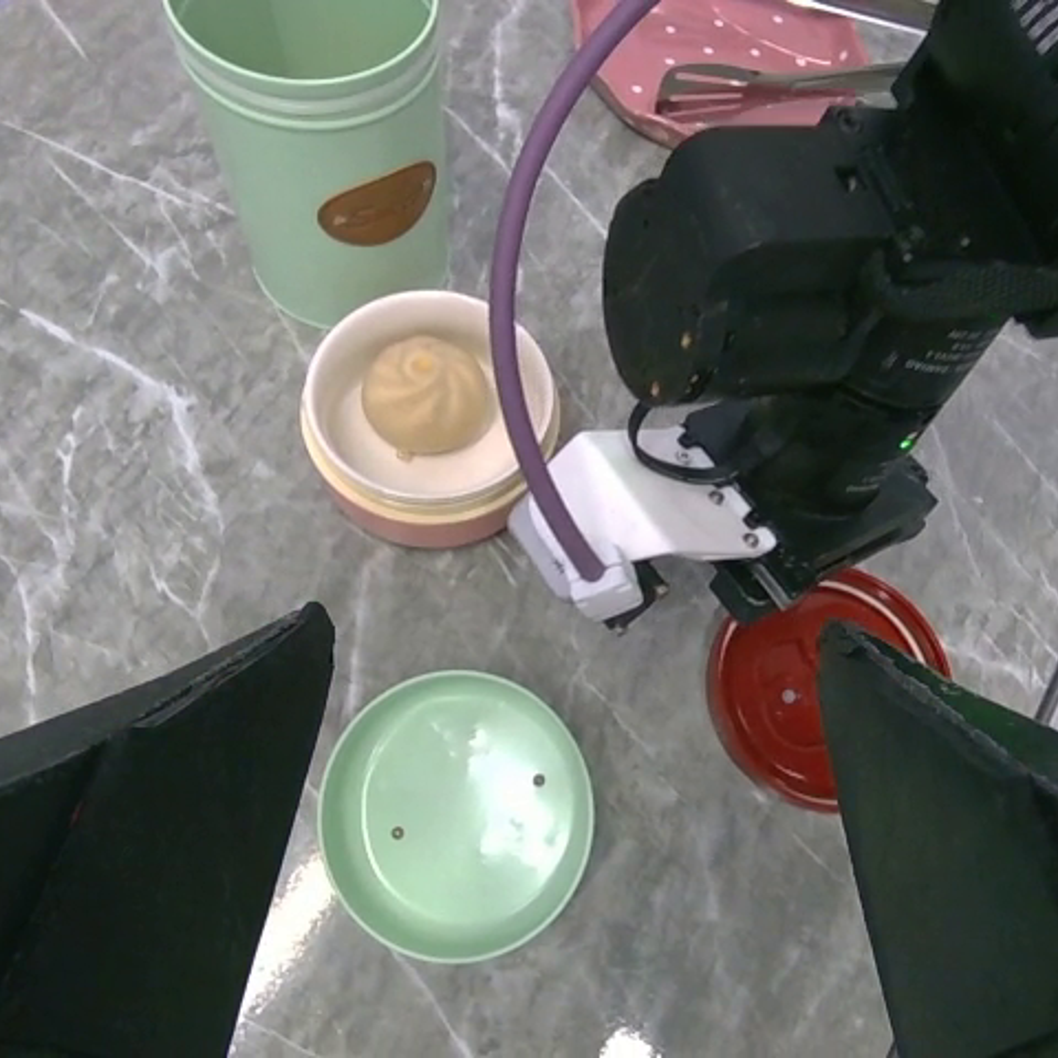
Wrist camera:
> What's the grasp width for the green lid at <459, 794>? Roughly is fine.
roughly 0.11 meters
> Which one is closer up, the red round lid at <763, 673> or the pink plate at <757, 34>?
the red round lid
